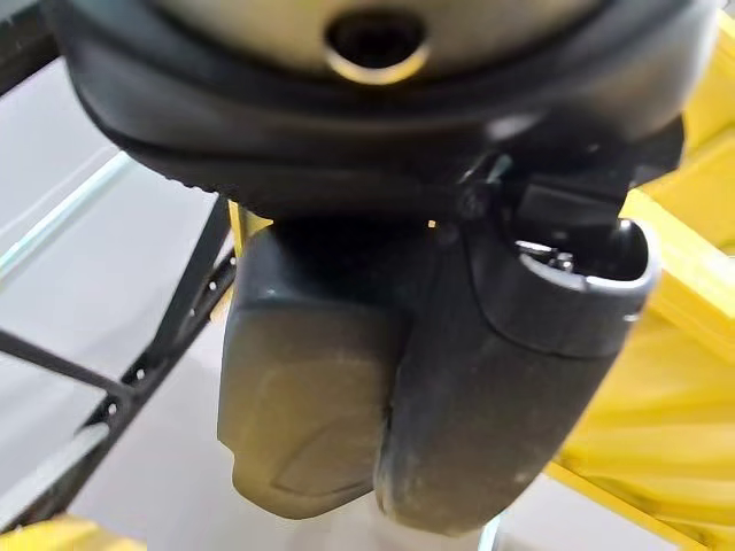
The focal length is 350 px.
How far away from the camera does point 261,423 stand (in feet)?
0.303

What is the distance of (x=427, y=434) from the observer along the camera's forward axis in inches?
2.92

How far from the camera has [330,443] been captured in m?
0.097

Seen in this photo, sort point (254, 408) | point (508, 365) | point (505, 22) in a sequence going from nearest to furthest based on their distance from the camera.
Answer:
point (505, 22) → point (508, 365) → point (254, 408)

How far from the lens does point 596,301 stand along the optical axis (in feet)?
0.181

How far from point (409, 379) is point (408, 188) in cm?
4.2

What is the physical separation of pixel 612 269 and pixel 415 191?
38 mm

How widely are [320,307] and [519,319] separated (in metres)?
0.041

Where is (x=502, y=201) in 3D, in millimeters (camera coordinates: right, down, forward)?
(21, -15, 60)

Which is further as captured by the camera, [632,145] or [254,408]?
[254,408]

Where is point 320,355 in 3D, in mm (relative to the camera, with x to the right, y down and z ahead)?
(-15, 15, 81)

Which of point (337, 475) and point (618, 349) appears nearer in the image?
point (618, 349)

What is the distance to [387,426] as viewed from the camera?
0.286 ft

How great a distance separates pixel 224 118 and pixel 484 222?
1.75 inches

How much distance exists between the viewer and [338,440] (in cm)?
9.7

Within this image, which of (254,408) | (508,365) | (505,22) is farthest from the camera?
(254,408)

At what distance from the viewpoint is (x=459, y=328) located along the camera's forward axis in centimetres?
6.6

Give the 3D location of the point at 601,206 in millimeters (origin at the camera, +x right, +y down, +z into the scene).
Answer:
(36, -14, 57)

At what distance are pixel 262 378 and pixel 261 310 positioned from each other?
0.019 metres

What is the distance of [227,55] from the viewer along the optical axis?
4.6 cm

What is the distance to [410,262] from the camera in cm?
8.1

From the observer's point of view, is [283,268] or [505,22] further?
[283,268]

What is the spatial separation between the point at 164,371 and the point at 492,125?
629 millimetres
